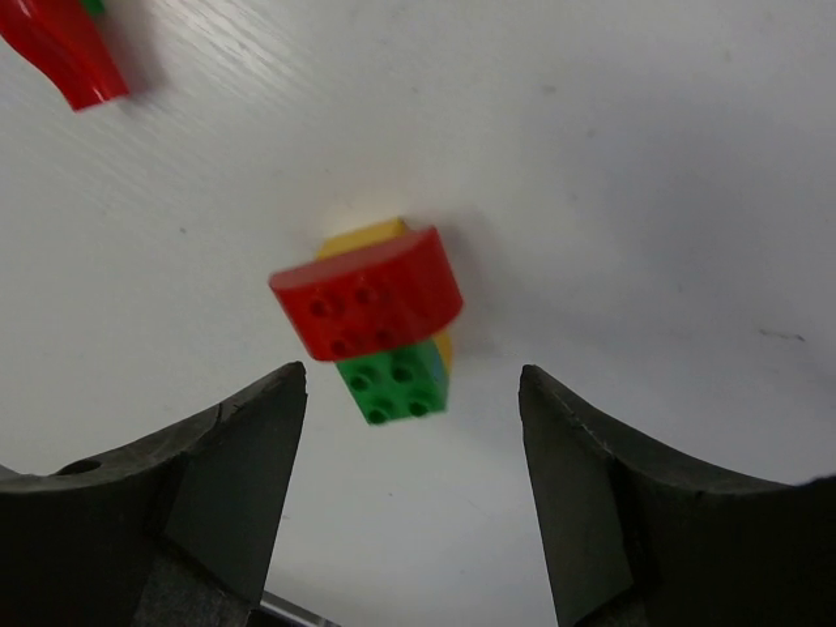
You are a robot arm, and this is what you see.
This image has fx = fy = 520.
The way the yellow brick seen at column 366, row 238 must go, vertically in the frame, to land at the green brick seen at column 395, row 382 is down.
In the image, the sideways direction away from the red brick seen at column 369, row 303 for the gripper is right.
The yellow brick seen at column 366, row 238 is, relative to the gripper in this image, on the left.
